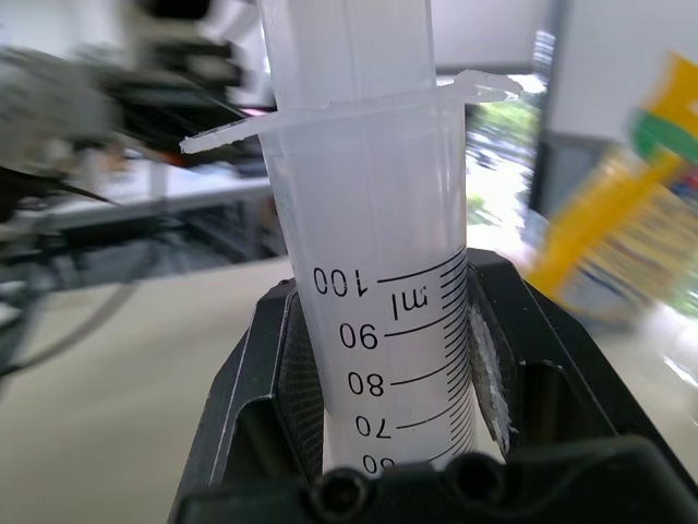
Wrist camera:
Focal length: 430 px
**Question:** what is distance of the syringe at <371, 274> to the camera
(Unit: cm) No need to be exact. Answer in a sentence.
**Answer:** In camera coordinates, the syringe at <371, 274> has a depth of 7 cm.

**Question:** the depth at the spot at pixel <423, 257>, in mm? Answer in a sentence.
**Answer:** The distance between the lens and the spot at pixel <423, 257> is 70 mm.

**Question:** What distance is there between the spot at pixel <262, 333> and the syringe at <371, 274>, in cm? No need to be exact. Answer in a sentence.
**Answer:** Between the spot at pixel <262, 333> and the syringe at <371, 274>, the distance is 2 cm.

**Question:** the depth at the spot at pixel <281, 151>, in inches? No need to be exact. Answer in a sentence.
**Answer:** The spot at pixel <281, 151> sits 3 in from the camera.

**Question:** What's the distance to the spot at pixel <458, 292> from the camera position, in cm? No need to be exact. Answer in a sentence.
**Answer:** The distance from the camera to the spot at pixel <458, 292> is 8 cm.

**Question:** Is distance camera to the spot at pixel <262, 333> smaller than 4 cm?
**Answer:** no

